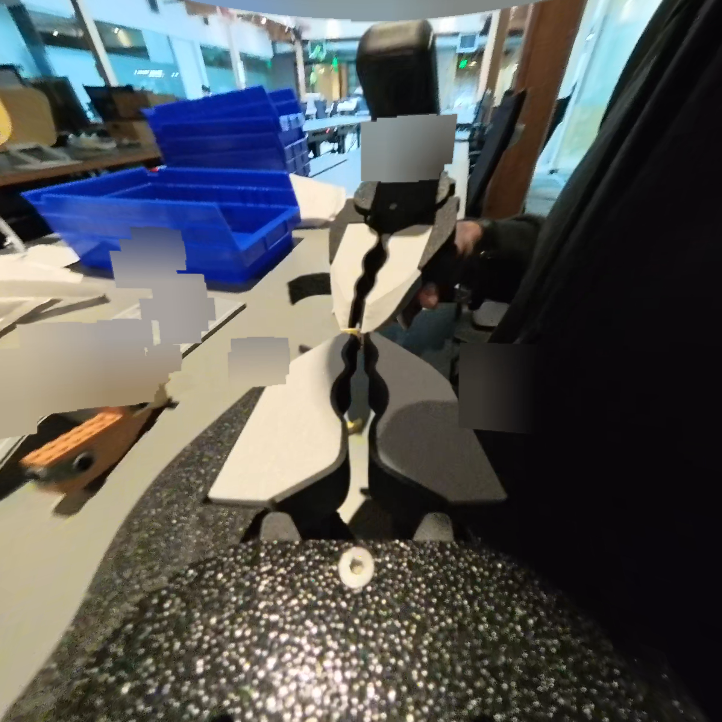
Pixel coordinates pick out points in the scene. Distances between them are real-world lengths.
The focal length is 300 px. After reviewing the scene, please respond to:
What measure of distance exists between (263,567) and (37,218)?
2.398 m

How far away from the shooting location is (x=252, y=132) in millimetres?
636

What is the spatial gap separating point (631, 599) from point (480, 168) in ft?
3.626

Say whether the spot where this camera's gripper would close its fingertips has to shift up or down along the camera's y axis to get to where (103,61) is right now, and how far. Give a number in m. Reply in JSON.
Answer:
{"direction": "up", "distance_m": 4.319}

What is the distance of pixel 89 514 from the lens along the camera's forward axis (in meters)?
0.185

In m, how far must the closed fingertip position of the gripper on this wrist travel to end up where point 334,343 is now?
0.029

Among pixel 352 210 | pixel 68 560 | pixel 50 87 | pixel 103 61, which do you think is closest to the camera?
pixel 68 560

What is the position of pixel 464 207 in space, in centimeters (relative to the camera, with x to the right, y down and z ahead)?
(30.5, -45.2, 89.1)

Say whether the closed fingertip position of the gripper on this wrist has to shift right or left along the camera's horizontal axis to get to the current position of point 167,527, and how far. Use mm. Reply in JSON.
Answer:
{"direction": "left", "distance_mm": 36}

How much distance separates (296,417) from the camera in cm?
8.3

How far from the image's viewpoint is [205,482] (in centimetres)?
6.6

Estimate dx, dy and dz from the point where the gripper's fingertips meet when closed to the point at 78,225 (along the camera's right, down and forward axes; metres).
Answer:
(-0.377, -0.170, 0.262)

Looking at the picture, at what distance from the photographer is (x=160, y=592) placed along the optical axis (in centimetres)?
4.6

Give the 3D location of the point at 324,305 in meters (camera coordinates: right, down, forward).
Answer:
(-0.044, -0.067, 0.371)

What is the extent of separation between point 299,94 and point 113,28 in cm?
262.4

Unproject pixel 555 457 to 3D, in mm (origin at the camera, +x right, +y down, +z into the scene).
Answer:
(111, 55, 172)

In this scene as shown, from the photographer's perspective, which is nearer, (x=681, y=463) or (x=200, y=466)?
(x=200, y=466)

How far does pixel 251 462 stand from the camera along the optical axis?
0.231 feet

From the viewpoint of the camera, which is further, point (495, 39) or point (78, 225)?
point (495, 39)

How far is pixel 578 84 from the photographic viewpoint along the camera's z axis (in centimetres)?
388.3

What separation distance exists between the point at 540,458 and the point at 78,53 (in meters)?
7.424

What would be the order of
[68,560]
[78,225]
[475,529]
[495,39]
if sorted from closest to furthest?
[475,529] → [68,560] → [78,225] → [495,39]

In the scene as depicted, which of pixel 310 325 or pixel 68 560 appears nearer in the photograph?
pixel 68 560

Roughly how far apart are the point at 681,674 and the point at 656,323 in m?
0.142

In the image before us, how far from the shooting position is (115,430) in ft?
0.678

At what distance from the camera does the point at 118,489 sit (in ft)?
0.646

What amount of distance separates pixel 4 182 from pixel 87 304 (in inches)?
62.03
